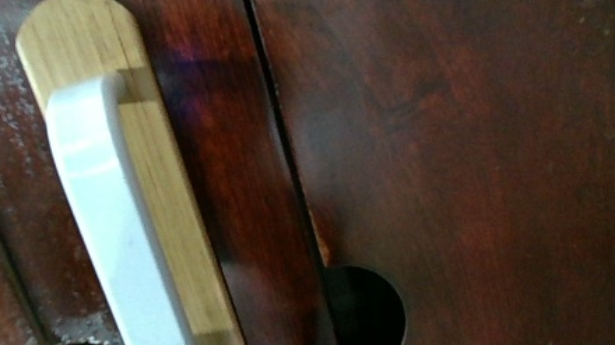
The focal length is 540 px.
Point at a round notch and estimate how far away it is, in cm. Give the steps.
Position in the image: (369, 320)
Edge pixels: (336, 329), (405, 312)
Span in pixels = sqrt((405 - 336)^2 + (329 - 312)^2) = 71 px
Real span ≈ 2.1 cm
Distance = focal length * real span / span in pixels = 540 * 2.1 / 71 = 16.0 cm
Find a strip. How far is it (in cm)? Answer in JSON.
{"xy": [199, 264], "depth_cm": 14.6}
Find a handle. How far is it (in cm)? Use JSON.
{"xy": [116, 208], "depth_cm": 11.0}
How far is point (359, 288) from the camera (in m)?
0.16
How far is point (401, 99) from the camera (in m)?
0.14
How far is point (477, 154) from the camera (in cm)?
15.0
